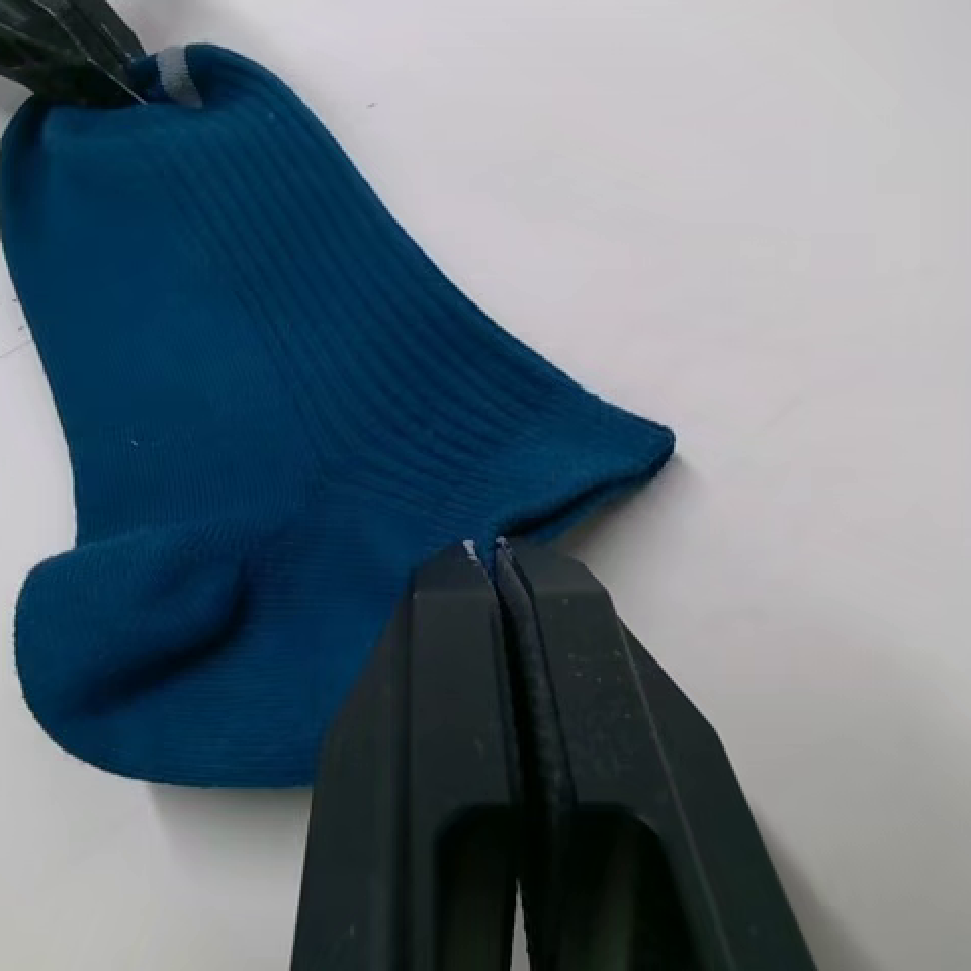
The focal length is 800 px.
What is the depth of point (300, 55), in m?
0.211
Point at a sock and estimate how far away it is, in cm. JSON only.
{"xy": [294, 415], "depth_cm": 13.7}
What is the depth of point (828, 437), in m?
0.123
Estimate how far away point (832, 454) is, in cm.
12.1
